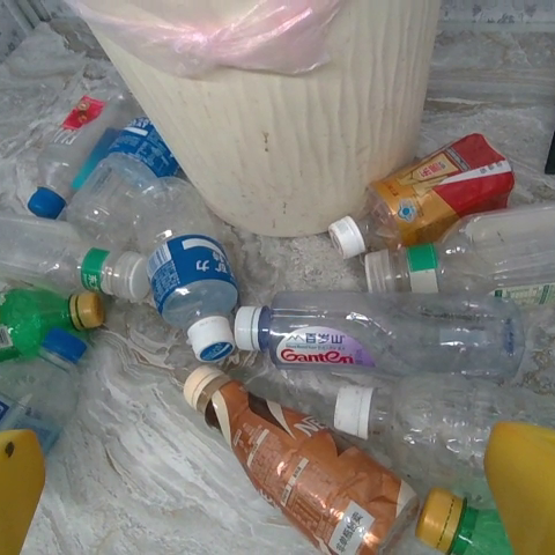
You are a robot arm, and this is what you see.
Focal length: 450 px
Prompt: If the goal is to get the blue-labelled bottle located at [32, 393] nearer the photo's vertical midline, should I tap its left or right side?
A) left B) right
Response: A) left

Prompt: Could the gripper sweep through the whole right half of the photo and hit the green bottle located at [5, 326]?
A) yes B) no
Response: B) no

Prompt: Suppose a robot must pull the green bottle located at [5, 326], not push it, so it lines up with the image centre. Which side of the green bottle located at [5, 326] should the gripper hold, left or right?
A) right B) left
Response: A) right

